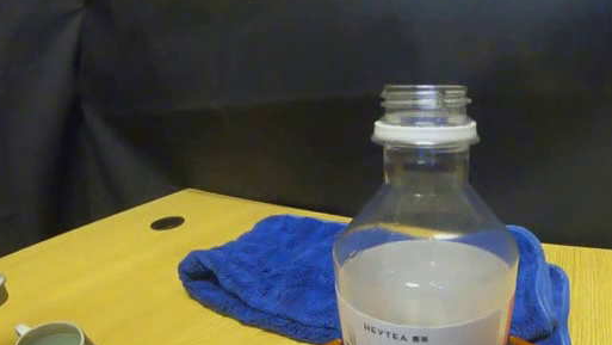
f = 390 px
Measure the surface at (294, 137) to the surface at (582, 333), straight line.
0.474 meters
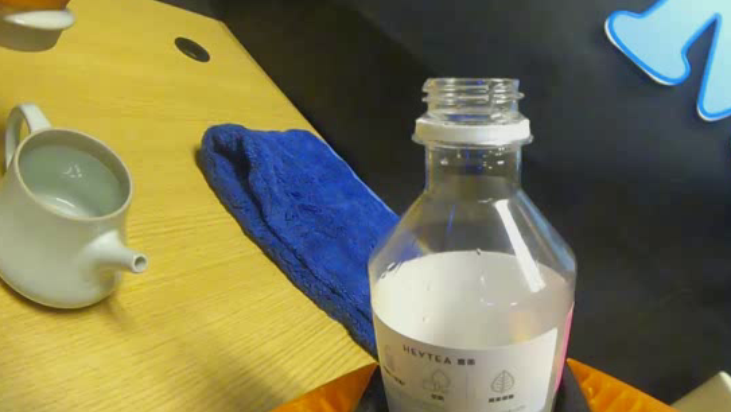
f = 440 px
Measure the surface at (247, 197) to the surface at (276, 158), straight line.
0.065 meters
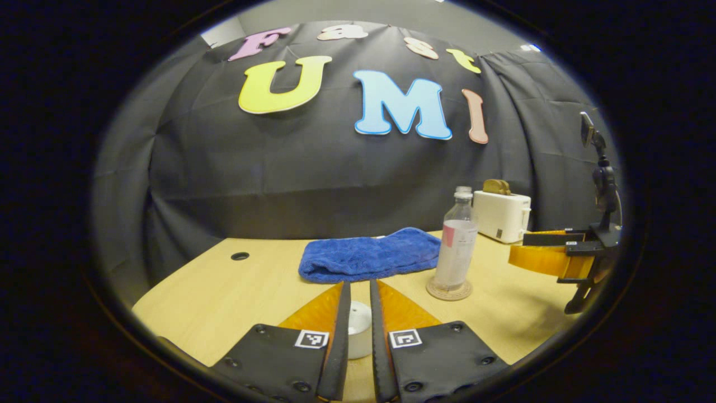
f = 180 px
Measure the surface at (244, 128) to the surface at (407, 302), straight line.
0.677 meters
